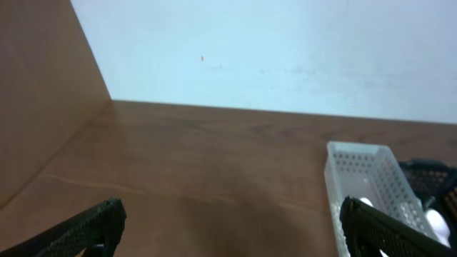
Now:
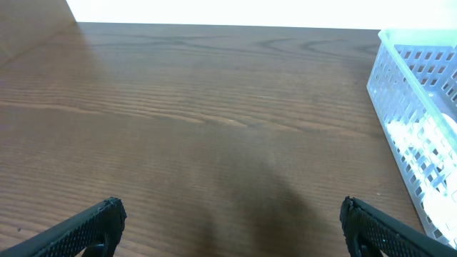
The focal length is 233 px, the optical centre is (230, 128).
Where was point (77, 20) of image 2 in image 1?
[112, 98]
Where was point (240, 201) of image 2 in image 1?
out of view
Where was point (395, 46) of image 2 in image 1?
[337, 153]
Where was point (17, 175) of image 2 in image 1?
hidden
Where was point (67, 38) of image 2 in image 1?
[106, 117]
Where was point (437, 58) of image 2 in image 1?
[365, 159]
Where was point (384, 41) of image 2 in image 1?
[330, 149]
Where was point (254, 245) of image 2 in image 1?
out of view
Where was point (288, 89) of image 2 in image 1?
[271, 173]
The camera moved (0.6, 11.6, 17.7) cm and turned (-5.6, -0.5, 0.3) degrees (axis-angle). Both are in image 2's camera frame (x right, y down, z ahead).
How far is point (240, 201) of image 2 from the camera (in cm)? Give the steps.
In image 1: out of view, so can't triangulate
Depth: about 24.2 cm
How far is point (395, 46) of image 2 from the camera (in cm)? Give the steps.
In image 1: (337, 153)
Lens distortion: small
With the camera's turn undone = (337, 153) rotated by (5.6, 0.5, -0.3) degrees = (339, 130)
Disparity in y = 130 - 46 = 84 px
Pixels from centre = 130 - 128 = 2 px
Depth = (focal length * move down - pixels from centre * move ahead) / disparity = (233 * 11.6 - 2 * 17.7) / 84 = (2702.8 - 35.4) / 84 = 2667.4 / 84 = 31.8 cm
